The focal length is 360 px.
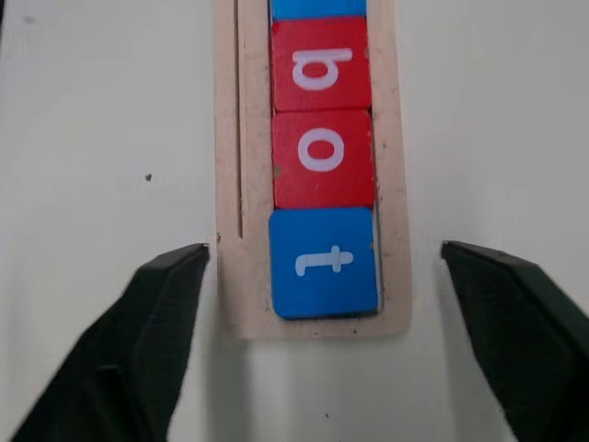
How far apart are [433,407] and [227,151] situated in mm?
107

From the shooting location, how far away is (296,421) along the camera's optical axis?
117mm

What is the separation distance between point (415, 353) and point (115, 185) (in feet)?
0.379

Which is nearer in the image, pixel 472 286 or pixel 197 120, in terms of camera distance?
pixel 472 286

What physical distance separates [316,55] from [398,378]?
0.349 feet

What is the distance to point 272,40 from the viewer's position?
0.117m

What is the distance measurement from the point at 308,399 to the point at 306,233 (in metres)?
0.055

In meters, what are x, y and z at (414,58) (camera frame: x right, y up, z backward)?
(0.043, 0.057, -0.125)

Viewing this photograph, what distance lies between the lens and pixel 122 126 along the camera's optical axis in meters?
0.128

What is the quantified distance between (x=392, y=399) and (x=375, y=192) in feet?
0.217

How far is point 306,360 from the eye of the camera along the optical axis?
0.385 feet

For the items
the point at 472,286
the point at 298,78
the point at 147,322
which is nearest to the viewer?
the point at 147,322

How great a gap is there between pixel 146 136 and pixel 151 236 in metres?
0.035

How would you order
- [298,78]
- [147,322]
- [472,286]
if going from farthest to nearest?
[298,78] > [472,286] > [147,322]

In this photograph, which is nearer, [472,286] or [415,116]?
[472,286]

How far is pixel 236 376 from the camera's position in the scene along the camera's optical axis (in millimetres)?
118

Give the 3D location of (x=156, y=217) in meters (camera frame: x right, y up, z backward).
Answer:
(-0.045, 0.002, -0.124)

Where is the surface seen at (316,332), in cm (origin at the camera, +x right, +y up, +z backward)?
(0.8, -3.5, -11.5)

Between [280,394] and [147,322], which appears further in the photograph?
[280,394]

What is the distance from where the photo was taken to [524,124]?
0.410 ft

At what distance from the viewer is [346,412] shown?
117 millimetres

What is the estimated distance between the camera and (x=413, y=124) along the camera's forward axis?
0.401ft

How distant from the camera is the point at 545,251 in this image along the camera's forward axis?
121 mm
